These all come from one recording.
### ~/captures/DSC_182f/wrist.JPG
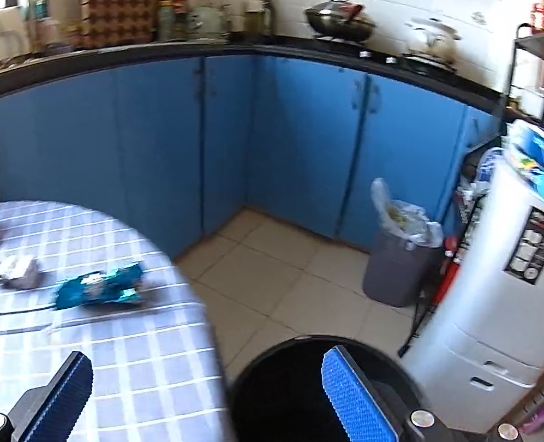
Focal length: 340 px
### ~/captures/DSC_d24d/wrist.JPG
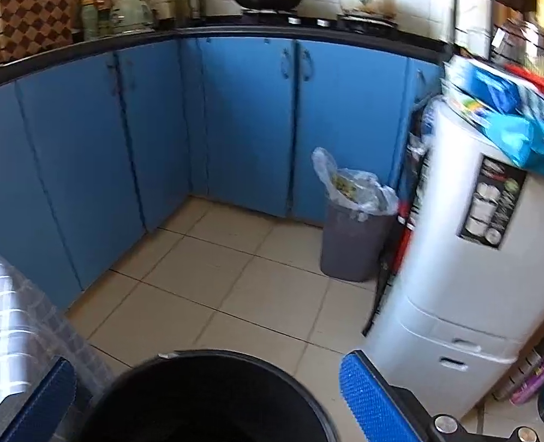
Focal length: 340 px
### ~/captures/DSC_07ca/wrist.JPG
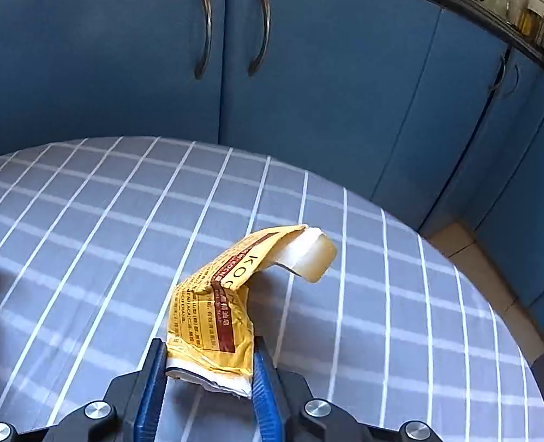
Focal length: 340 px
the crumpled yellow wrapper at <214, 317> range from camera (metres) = 0.111
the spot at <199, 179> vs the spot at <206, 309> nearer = spot at <206, 309>
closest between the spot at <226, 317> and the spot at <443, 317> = spot at <226, 317>
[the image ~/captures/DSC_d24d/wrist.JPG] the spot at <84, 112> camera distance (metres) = 0.813
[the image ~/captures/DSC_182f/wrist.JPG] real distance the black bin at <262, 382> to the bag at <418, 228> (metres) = 0.923
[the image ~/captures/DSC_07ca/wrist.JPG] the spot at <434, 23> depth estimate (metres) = 0.444
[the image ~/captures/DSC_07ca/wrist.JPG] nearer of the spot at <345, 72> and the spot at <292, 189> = spot at <292, 189>
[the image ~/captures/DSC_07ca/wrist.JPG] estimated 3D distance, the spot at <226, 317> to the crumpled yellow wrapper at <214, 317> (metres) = 0.004
